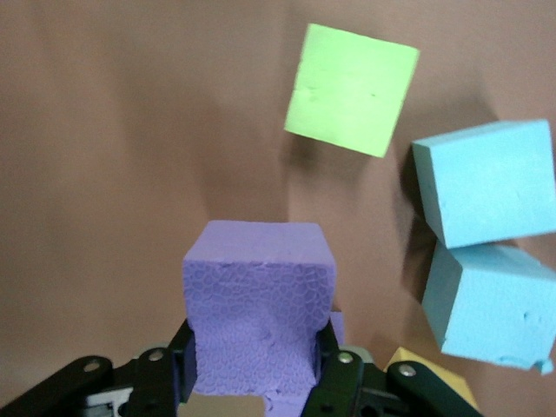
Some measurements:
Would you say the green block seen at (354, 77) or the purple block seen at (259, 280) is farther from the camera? green block
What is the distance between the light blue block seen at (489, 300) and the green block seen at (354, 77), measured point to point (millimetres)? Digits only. 152
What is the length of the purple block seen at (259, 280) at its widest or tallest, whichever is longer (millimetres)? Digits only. 78
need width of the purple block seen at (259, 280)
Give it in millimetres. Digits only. 55
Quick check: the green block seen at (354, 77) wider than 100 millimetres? Nope.
